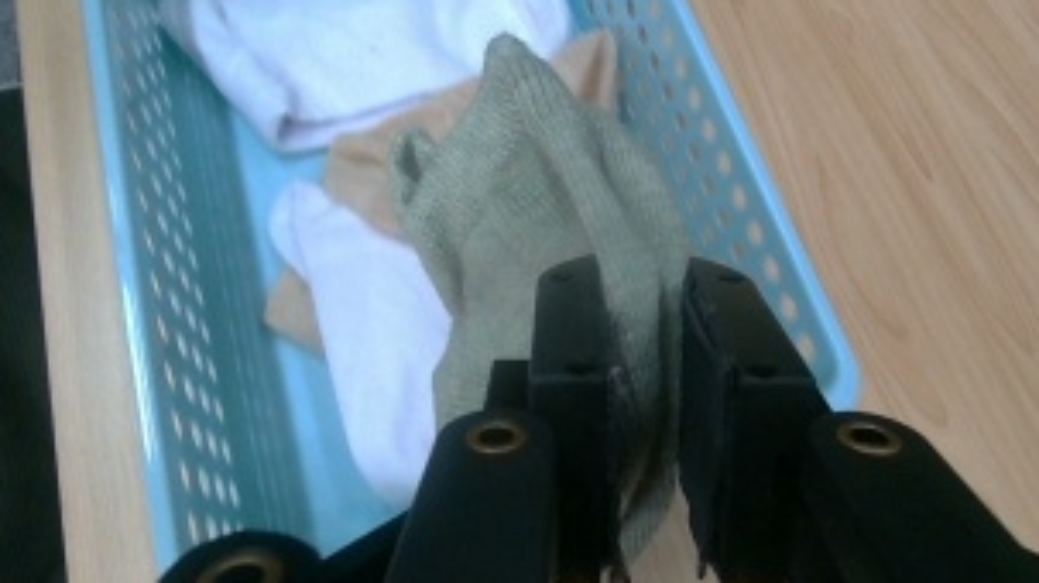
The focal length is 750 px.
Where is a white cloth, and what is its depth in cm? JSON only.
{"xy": [330, 53], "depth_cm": 33.5}
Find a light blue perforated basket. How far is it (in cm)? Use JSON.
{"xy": [248, 468], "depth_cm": 26.8}
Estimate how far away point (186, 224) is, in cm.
28.3
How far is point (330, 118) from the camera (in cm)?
32.6
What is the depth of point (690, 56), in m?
0.285
